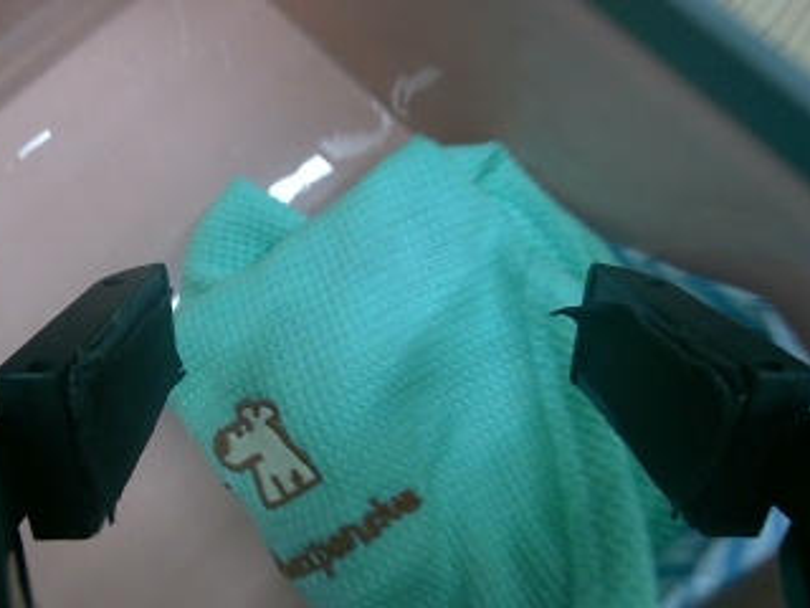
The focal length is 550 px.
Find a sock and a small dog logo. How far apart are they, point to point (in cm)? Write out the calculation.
Sock: at (396, 343), depth: about 12.5 cm
Small dog logo: at (274, 454), depth: about 12.2 cm
Difference across the image: about 3.7 cm
Depth difference = 12.5 - 12.2 = 0.3 cm
Total distance = sqrt(difference across the image^2 + depth difference^2) = sqrt(3.7^2 + 0.3^2) = 3.7 cm
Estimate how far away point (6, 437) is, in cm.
7.0
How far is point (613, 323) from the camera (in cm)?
9.1
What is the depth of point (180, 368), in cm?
11.9
